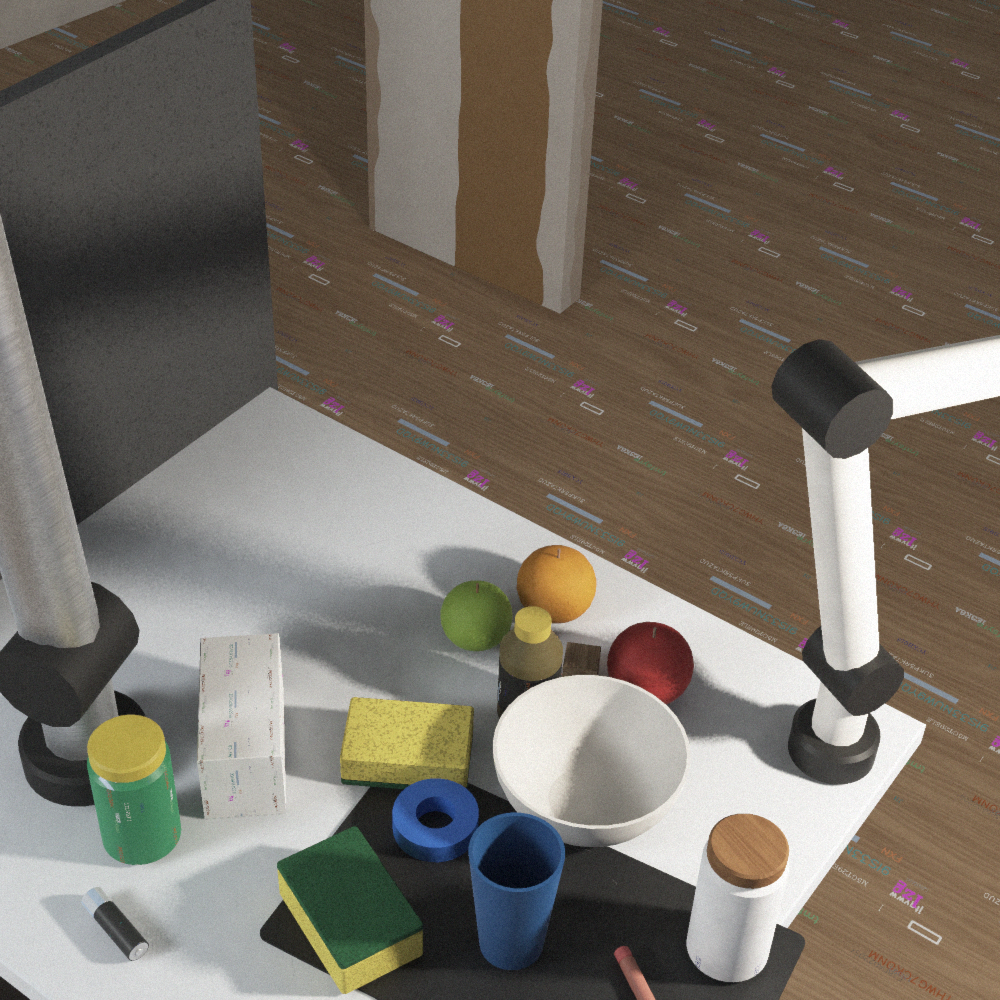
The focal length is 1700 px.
In the real scene, the box at column 241, row 726 and the spot at pixel column 773, row 432 are separated by 1.73 m, point to point.
Between the bowl at column 591, row 758 and the jar at column 738, row 897, the one closer to the camera is the jar.
A string stretched from the spot at pixel column 233, row 756 to the jar at column 738, row 897 would measure 0.41 m.
The camera's distance to the sponge at column 405, row 743 comes out to 1.39 m.
Seen from the camera, the box at column 241, row 726 lies at a depth of 1.35 m.
